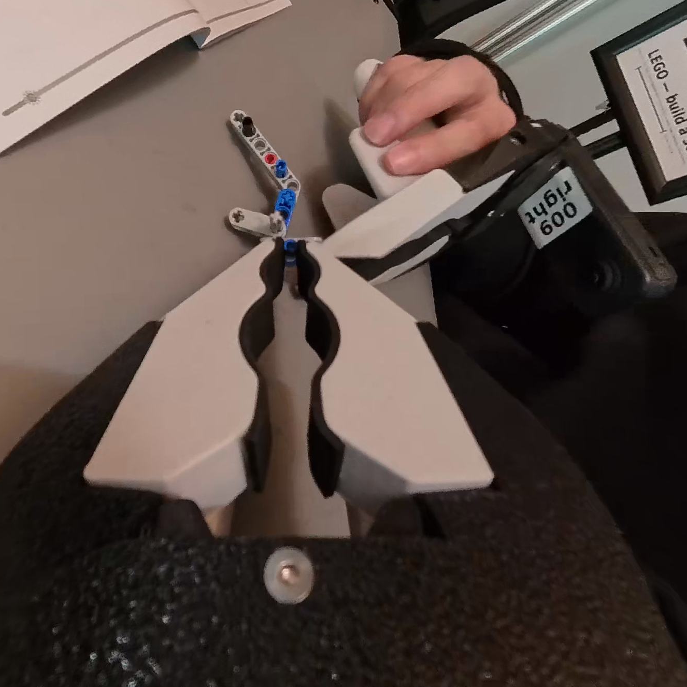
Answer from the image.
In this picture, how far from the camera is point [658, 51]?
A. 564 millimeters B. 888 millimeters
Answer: A
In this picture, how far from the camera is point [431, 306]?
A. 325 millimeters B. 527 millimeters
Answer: A
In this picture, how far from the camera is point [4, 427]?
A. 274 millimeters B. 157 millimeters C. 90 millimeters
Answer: C
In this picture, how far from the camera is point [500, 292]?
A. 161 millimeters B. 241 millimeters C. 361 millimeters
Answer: C
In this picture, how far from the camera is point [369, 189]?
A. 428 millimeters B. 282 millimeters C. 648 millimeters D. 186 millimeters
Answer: B
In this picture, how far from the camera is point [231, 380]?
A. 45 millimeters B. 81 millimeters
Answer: B
